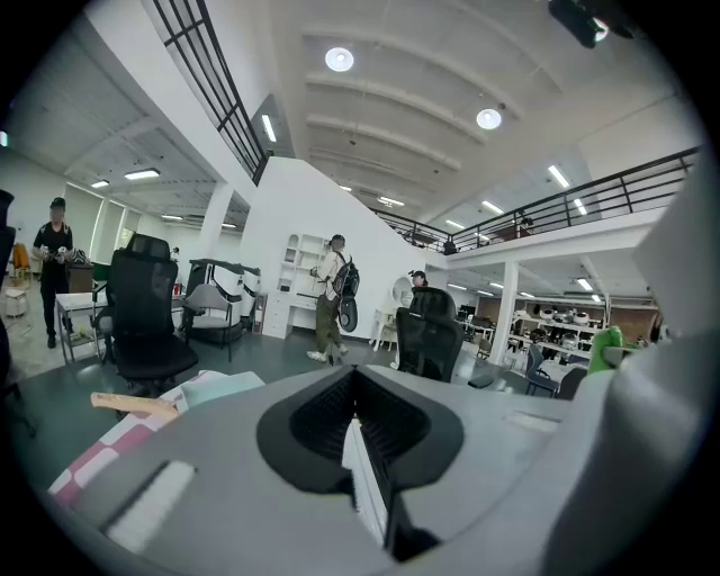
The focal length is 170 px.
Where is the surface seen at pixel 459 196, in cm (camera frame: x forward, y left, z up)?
(498.0, -365.7, 311.1)

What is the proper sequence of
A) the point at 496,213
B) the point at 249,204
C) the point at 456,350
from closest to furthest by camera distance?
the point at 456,350
the point at 249,204
the point at 496,213

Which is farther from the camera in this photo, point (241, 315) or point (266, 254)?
point (266, 254)

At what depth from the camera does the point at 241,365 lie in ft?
5.050

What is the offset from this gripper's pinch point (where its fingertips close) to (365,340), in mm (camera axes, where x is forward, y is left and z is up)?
(3265, -195, -1089)

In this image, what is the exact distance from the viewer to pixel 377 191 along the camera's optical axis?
693.7 centimetres

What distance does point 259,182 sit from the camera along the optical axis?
3015 mm

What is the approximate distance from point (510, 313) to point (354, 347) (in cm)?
338.3

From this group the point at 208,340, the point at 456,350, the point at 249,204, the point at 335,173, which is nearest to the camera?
the point at 456,350

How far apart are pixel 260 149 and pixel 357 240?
3.028 meters

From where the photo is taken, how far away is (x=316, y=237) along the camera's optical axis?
311.5 centimetres

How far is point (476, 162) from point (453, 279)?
13.450 ft

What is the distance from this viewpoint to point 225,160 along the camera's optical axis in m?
1.852

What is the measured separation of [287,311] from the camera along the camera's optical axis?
2.679 meters

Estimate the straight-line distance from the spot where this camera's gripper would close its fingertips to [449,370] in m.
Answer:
0.876

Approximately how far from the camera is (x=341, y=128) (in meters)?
4.124

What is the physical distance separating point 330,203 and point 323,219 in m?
0.394

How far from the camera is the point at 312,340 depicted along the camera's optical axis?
2.925 meters

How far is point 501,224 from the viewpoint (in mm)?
3525

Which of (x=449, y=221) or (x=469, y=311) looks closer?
(x=469, y=311)

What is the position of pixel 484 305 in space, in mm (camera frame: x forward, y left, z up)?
(5659, -5052, -807)

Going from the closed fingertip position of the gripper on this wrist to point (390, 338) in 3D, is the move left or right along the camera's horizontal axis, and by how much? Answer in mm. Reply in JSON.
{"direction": "right", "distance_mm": 700}

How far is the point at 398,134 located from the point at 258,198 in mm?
4602

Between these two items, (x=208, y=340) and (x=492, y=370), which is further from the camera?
(x=492, y=370)

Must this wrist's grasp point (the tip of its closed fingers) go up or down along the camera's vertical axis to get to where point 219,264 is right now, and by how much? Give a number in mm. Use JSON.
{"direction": "up", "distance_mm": 307}

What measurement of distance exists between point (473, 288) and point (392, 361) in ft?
16.656

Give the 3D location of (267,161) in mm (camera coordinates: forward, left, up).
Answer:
(3131, 2028, 2856)
